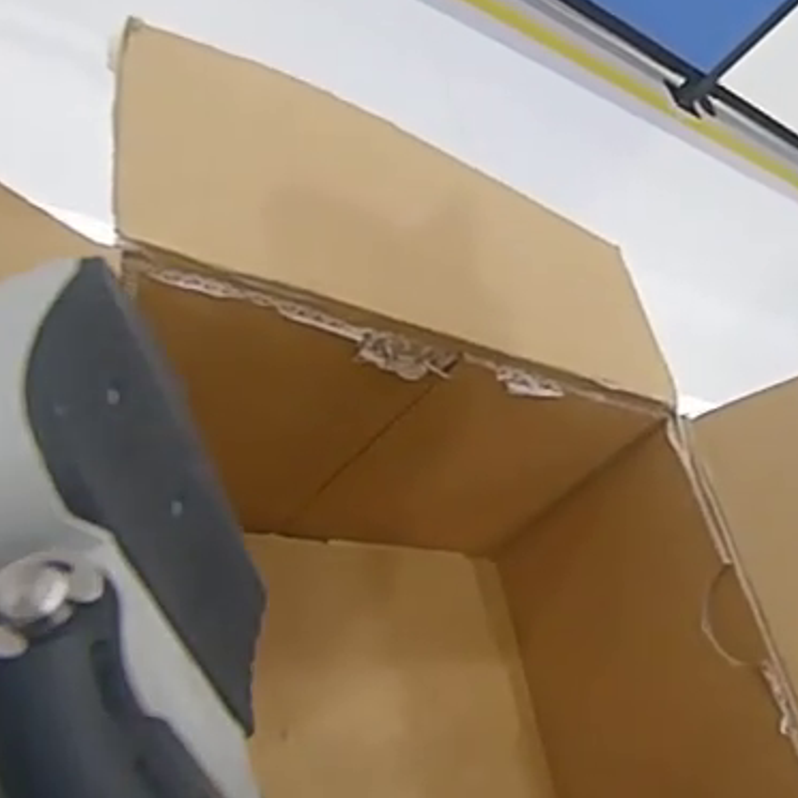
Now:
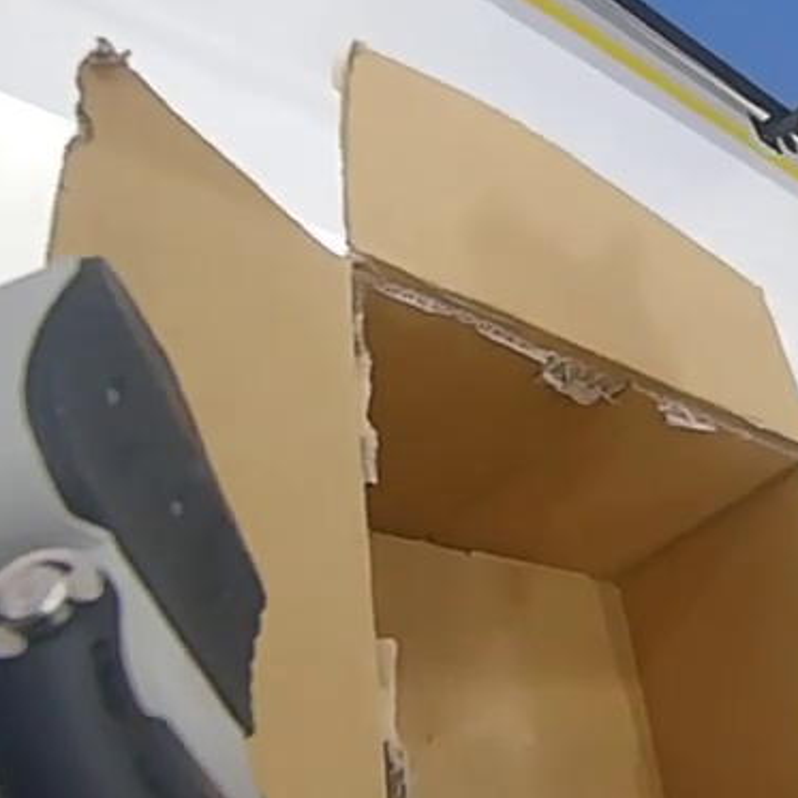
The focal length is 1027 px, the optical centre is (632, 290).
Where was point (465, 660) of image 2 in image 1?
[322, 650]
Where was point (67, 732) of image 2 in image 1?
on the gripper
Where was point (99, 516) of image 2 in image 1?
on the gripper
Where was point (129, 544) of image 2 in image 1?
on the gripper
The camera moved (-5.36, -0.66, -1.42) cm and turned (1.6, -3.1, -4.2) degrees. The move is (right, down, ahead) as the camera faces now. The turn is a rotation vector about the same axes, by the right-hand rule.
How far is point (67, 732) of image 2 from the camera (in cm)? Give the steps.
Same point in image 1: it moves with the camera, so can't triangulate
Depth by eye ≈ 7.0 cm
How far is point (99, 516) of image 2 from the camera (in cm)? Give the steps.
Same point in image 1: it moves with the camera, so can't triangulate
Depth by eye ≈ 8.6 cm
